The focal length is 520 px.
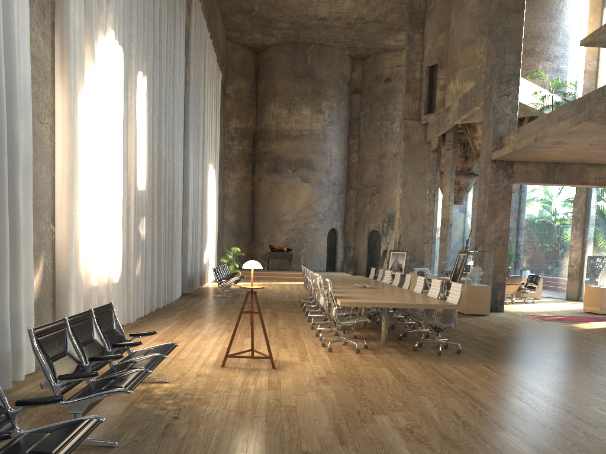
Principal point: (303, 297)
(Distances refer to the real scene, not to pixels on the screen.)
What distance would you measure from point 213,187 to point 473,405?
1704 cm

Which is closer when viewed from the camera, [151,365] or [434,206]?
[151,365]

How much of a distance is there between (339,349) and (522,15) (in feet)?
34.5

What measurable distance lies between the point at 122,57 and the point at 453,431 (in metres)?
7.29

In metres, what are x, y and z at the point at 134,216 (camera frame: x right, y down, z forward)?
(-2.85, -1.37, 8.77)

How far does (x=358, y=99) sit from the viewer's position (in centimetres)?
2780

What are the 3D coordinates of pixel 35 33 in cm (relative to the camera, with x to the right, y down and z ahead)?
(-284, -280, 552)

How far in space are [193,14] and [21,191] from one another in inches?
463

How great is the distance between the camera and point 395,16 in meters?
22.3

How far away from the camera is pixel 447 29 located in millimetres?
18688

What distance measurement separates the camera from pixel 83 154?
6.43 metres

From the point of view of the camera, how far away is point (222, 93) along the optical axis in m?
24.3

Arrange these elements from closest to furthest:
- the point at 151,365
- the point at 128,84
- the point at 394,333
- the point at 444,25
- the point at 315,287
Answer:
the point at 151,365 → the point at 128,84 → the point at 394,333 → the point at 315,287 → the point at 444,25

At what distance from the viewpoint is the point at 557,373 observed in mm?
6518

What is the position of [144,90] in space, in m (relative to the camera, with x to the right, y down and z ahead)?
(-2.85, -3.71, 9.32)

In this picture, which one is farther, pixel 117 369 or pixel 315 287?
pixel 315 287

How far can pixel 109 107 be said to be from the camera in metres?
7.46

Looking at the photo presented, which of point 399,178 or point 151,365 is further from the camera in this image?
point 399,178

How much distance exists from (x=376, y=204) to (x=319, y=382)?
73.7 ft

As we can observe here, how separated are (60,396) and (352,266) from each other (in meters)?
25.1

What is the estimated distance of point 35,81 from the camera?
18.2 ft

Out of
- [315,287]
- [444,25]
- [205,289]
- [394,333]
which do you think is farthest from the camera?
[444,25]

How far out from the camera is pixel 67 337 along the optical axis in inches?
161
